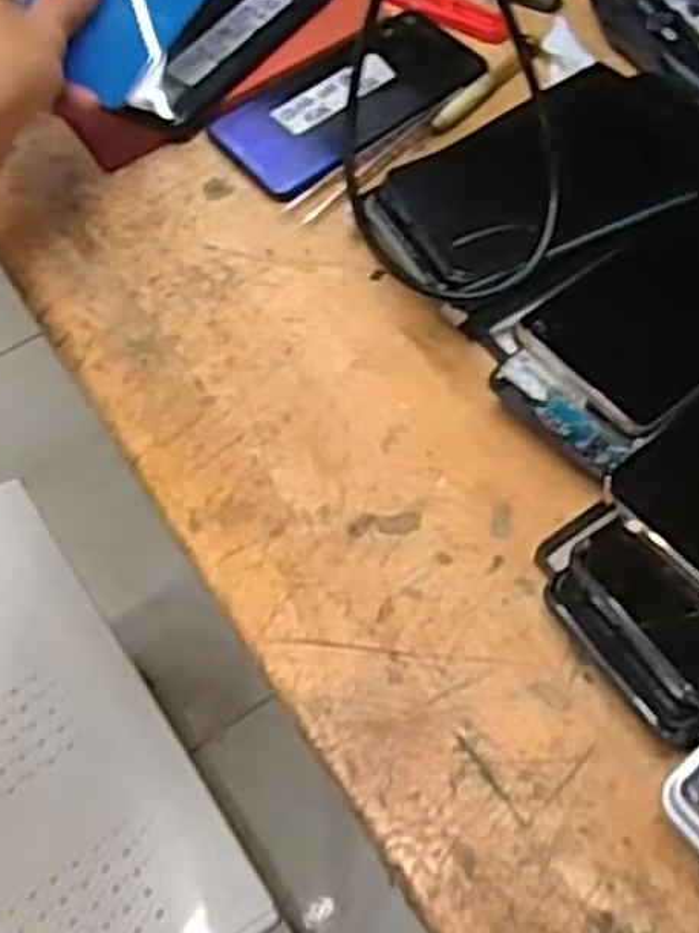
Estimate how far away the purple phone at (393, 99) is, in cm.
58.4
